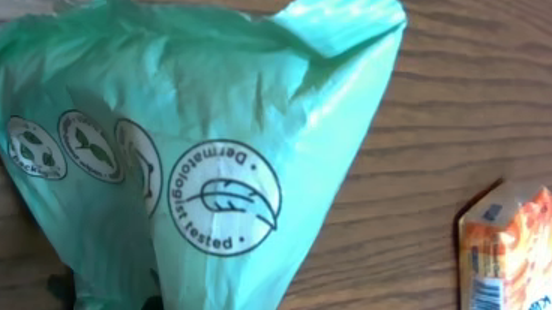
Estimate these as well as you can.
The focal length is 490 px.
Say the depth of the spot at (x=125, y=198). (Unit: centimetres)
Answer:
8.3cm or so.
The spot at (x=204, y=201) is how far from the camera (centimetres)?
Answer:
Roughly 6.3cm.
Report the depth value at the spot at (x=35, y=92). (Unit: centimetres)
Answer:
7.8cm from the camera.
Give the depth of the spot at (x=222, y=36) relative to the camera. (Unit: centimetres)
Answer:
The camera is 6.8cm from the spot at (x=222, y=36).
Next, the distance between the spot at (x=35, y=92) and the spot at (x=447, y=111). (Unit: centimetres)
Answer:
Approximately 18.9cm.
